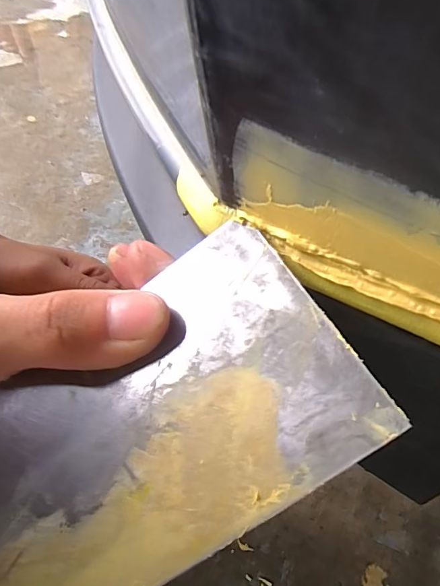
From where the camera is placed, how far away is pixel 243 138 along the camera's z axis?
0.345 ft

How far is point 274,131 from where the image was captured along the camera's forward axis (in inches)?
3.86

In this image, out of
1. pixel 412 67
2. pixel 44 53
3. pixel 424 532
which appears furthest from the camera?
pixel 44 53

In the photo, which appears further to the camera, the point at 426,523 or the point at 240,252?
the point at 426,523

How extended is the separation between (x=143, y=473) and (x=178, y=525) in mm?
16

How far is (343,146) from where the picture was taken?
0.089 metres

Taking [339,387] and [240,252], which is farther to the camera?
[240,252]

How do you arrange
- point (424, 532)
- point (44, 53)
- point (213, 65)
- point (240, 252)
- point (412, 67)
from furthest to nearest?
point (44, 53), point (424, 532), point (240, 252), point (213, 65), point (412, 67)

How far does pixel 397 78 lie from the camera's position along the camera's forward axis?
0.246ft

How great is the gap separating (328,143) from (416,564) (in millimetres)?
496

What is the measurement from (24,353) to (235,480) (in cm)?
6.6

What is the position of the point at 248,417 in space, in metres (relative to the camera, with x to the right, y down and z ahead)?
(0.007, 0.031, 0.097)

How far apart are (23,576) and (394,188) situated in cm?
12.7

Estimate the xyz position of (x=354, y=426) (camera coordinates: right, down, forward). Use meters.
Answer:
(0.031, 0.031, 0.087)

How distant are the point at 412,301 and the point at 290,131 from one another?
5.0 cm

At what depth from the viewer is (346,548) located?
41.3 centimetres

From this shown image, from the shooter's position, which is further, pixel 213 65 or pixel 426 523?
pixel 426 523

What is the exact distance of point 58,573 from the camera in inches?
3.69

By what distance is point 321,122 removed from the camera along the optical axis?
8.9 cm

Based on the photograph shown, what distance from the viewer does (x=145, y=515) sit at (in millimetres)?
93

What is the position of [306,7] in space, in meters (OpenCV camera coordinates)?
(0.015, -0.048, 0.078)

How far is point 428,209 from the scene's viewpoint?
0.280 ft
